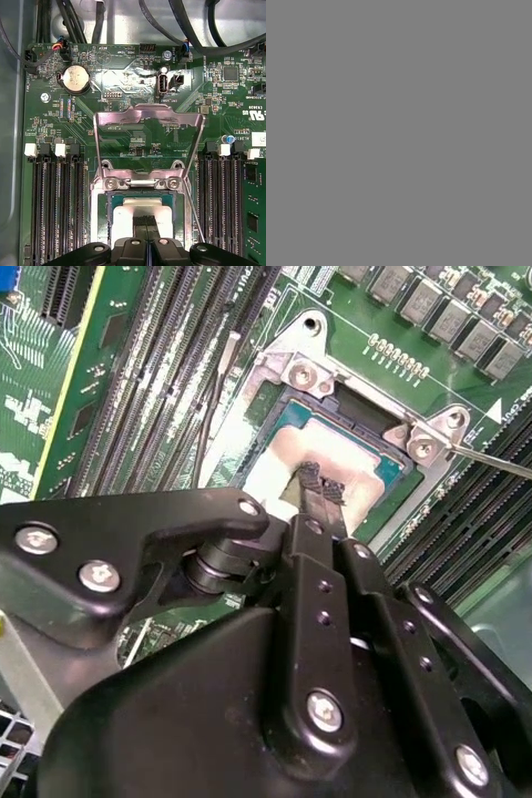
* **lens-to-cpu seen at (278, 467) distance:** 15.0 cm
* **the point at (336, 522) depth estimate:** 13.5 cm
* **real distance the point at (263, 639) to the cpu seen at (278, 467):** 8.2 cm
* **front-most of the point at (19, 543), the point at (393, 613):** the point at (19, 543)
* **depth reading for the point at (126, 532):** 8.2 cm
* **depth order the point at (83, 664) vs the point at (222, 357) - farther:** the point at (222, 357)
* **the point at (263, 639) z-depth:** 7.9 cm
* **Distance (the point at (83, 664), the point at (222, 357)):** 10.4 cm
